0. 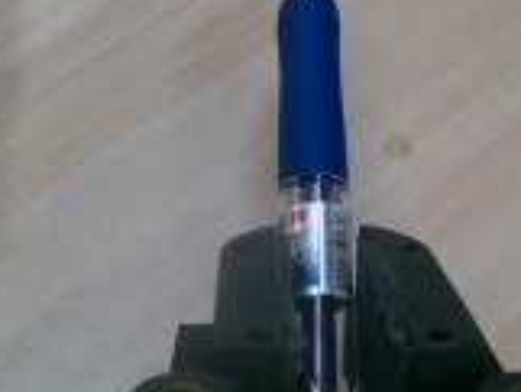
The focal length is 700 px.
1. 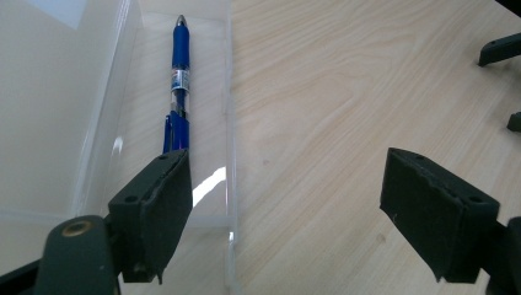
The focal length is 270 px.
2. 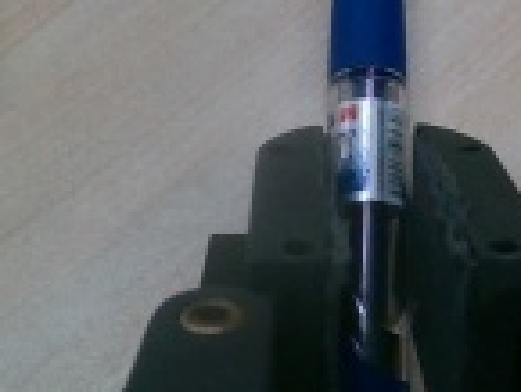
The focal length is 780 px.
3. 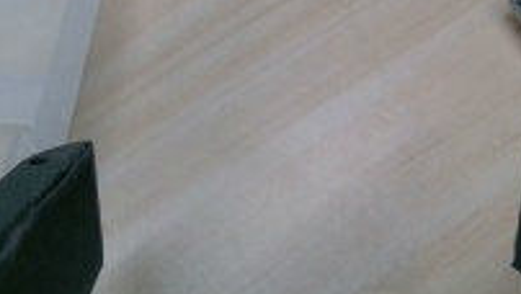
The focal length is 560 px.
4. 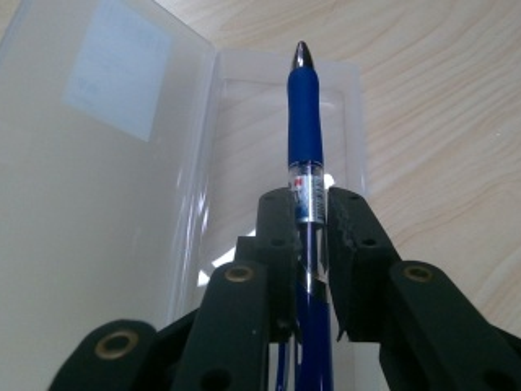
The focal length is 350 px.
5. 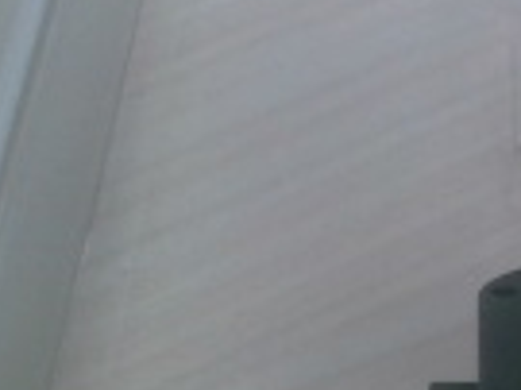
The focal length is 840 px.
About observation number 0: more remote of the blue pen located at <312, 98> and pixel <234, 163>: pixel <234, 163>
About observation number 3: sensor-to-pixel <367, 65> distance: 6 inches
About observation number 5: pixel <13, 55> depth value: 6 inches
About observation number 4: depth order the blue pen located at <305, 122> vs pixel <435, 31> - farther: pixel <435, 31>
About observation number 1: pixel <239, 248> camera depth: 6 inches
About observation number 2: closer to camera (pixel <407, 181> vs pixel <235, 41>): pixel <407, 181>
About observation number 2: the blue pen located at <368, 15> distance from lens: 4 inches
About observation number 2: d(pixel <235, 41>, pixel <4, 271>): 2 inches
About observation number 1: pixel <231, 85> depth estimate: 8 inches
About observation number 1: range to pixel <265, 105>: 8 inches
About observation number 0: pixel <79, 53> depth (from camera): 6 inches
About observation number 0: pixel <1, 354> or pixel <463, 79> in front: pixel <1, 354>
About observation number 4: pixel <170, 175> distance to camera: 6 inches
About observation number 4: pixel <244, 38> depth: 8 inches
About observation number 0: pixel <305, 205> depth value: 4 inches
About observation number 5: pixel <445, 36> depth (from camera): 6 inches
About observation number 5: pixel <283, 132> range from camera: 5 inches
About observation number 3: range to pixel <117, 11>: 6 inches
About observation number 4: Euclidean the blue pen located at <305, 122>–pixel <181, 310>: 3 inches
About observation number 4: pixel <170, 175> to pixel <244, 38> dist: 4 inches
